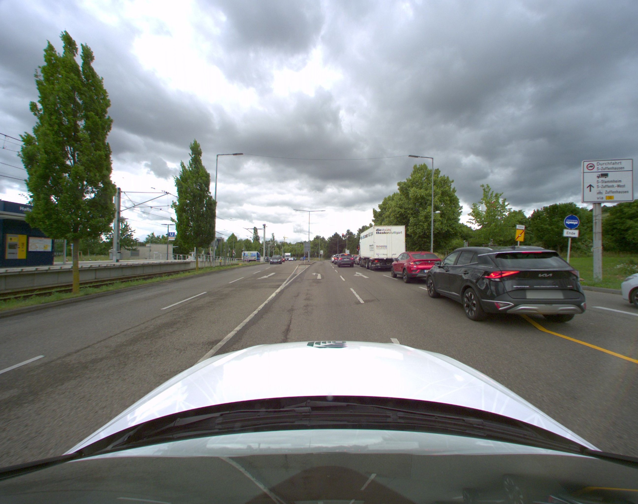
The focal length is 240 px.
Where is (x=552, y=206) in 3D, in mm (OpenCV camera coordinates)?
(40235, -7609, 41879)

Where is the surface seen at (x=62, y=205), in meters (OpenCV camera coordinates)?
(-10.57, -1.80, 9.68)

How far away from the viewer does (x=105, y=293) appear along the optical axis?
912 centimetres

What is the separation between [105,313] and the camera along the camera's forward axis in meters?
6.31

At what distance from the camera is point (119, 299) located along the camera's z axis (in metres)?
8.41

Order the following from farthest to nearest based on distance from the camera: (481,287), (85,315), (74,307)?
(74,307)
(85,315)
(481,287)

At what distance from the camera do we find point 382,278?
13879mm

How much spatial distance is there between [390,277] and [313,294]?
287 inches

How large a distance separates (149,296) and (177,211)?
12.6m

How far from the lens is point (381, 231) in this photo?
1918 cm

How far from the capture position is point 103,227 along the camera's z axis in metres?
9.83

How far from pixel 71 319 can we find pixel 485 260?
960 cm

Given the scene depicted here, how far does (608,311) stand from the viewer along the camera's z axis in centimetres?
567

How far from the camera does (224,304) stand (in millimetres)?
7302

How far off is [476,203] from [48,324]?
2202 centimetres

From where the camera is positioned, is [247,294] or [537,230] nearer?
[247,294]

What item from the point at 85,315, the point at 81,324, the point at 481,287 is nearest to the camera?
the point at 481,287

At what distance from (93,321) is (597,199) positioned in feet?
57.9

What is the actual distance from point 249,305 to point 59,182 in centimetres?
825

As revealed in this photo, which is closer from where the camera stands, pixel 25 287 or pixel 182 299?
pixel 182 299

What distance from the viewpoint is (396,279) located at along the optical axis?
1329 centimetres

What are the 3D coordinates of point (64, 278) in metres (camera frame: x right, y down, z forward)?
(-15.66, 1.68, 14.44)

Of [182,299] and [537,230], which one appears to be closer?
[182,299]
